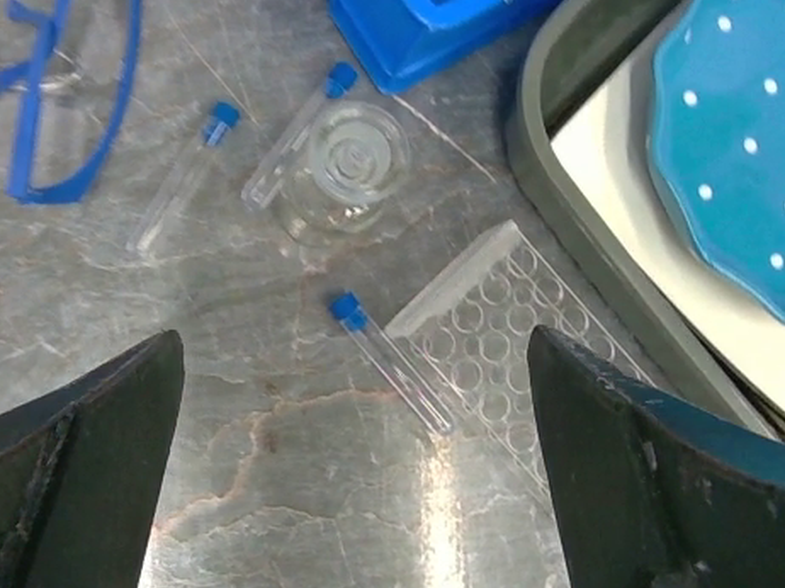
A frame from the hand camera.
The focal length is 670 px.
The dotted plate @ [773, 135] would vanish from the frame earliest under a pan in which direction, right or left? Left.
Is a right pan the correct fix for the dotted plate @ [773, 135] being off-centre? Yes.
